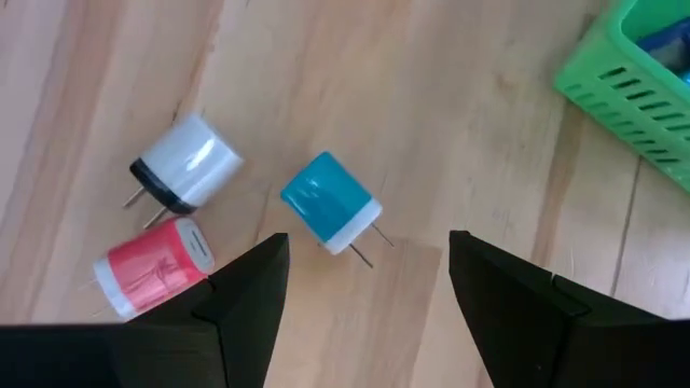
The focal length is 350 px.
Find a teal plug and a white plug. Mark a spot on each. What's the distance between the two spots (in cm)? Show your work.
Teal plug: at (328, 205), depth ~ 14.3 cm
White plug: at (185, 162), depth ~ 14.3 cm
Offset in the image plane ~ 6.1 cm
Depth offset = 14.3 - 14.3 = 0.0 cm
Distance = sqrt(offset in the image plane**2 + depth offset**2) = sqrt(6.1**2 + 0.0**2) = 6.1 cm
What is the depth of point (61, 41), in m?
0.171
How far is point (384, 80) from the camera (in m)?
0.176
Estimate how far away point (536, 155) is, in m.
0.177
